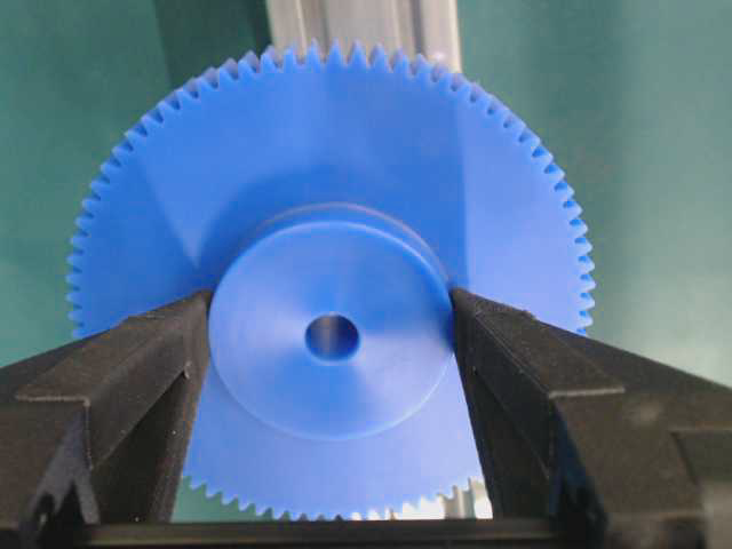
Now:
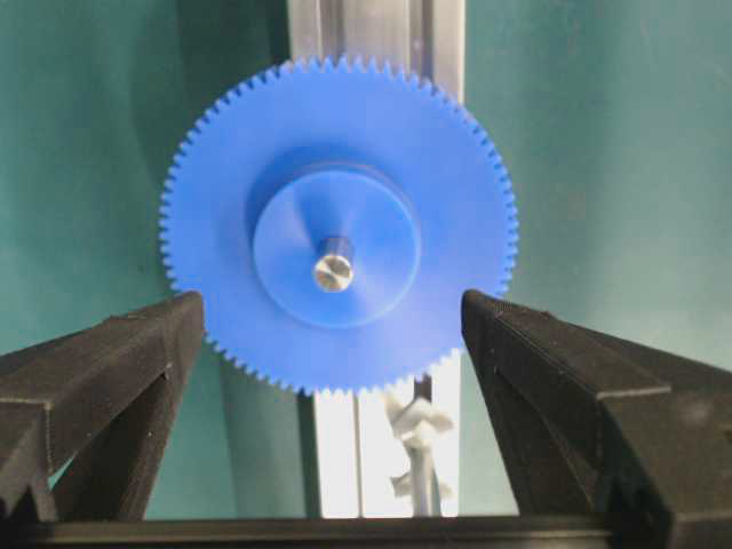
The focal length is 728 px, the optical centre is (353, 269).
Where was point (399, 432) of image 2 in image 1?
hidden
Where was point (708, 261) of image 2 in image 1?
out of view
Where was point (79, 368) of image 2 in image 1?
on the gripper
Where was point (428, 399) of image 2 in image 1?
hidden
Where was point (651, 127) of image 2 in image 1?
[675, 65]
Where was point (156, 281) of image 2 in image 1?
hidden
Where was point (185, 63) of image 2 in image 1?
[163, 38]
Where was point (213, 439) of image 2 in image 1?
hidden
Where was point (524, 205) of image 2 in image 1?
hidden
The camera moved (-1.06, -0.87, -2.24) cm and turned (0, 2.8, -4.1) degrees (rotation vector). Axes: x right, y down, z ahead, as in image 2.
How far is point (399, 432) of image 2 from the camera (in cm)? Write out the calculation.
In image 1: hidden, so can't triangulate
Estimated depth ≈ 30.0 cm
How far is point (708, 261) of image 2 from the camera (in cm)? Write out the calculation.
In image 1: out of view, so can't triangulate
Estimated depth ≈ 30.7 cm
